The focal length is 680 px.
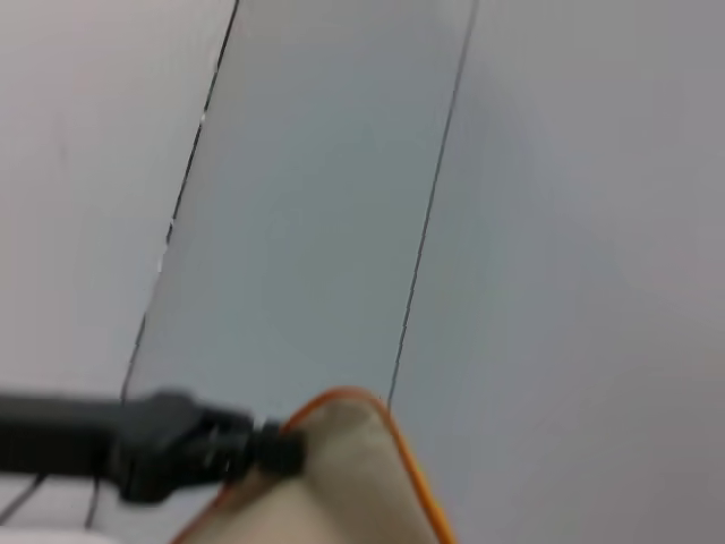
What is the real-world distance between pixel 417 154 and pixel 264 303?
247mm

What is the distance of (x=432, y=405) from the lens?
2.110ft

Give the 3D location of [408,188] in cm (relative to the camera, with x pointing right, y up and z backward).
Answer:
(4.1, 9.2, -73.7)

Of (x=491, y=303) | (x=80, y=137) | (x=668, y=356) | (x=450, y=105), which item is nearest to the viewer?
(x=668, y=356)

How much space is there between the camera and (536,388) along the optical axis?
593 mm

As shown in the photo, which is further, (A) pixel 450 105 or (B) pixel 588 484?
(A) pixel 450 105

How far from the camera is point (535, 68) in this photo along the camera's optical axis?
695mm

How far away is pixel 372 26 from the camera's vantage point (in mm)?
846

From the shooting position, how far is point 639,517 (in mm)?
518

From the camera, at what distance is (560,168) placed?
0.65 metres

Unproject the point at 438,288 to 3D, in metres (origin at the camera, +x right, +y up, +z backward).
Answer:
(0.068, -0.015, -0.678)

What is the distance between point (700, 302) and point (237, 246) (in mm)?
534

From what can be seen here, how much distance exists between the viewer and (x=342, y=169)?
2.621 feet

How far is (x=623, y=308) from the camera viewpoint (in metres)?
0.57

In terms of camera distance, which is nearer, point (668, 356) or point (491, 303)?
point (668, 356)

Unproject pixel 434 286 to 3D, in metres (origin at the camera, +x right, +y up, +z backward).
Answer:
(0.064, -0.012, -0.682)

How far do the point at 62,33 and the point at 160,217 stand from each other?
24.8 centimetres

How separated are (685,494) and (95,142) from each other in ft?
2.42

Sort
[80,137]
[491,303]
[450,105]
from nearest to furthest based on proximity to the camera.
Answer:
[491,303], [450,105], [80,137]

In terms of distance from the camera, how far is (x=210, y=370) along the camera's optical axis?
0.82 m

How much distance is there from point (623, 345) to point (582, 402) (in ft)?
0.19

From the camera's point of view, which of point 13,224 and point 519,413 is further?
point 13,224

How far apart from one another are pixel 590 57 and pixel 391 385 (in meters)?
0.37
